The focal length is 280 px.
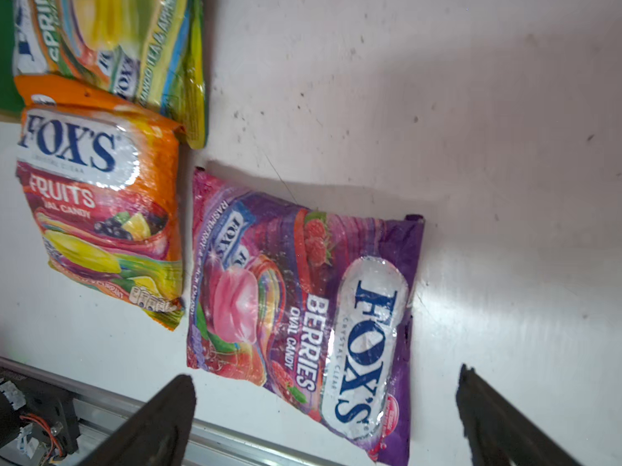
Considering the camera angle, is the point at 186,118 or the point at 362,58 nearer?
the point at 362,58

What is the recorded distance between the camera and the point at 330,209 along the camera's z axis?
15.9 centimetres

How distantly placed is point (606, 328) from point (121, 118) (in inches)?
10.09

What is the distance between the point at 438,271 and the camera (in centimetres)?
14.4

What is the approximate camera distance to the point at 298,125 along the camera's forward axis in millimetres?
156

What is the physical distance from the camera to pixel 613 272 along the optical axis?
0.381 ft

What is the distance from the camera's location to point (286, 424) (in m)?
0.21

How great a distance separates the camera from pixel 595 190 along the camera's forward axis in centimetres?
11.3

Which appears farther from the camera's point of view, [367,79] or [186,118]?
[186,118]

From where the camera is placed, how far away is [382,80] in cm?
13.5

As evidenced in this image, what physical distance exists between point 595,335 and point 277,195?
17.0cm

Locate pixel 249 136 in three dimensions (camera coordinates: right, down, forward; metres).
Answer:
(-0.037, -0.055, 0.170)

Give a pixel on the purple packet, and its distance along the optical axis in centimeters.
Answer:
(301, 310), 14.2 centimeters

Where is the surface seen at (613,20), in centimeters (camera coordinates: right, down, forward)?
(11.5, -7.6, 10.1)

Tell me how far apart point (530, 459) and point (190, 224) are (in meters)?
0.20

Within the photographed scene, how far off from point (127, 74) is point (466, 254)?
207 millimetres

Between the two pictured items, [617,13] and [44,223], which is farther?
[44,223]

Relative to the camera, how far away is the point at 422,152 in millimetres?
135
